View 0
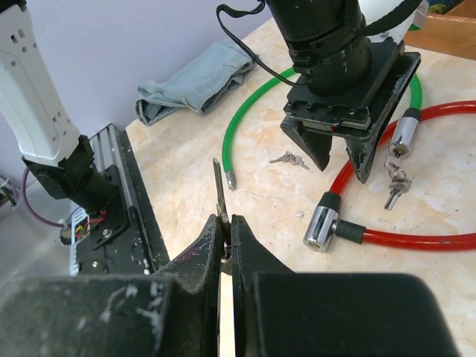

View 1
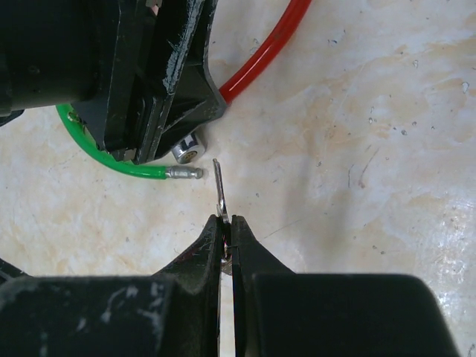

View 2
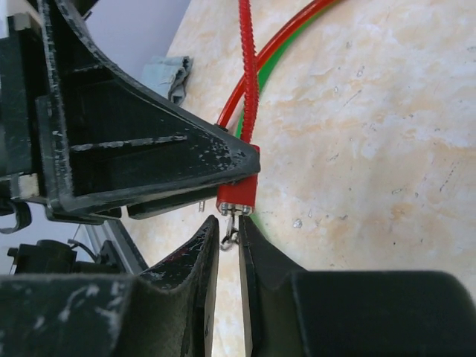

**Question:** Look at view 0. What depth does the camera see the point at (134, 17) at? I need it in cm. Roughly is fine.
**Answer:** 65

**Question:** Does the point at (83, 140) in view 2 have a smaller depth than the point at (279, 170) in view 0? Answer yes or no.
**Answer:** Yes.

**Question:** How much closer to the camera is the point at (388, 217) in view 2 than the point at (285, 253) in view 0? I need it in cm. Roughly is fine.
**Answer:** 11

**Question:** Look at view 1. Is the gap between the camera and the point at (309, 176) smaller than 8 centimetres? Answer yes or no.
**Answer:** No.

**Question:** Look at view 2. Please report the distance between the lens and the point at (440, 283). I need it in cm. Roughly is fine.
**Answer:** 3

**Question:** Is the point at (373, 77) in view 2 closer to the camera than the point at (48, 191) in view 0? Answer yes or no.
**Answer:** Yes.

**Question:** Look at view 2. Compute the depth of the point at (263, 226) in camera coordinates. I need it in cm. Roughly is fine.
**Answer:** 29

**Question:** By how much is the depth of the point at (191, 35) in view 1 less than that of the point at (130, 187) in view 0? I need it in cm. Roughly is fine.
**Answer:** 41

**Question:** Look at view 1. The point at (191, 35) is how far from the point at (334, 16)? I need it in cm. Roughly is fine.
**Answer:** 13

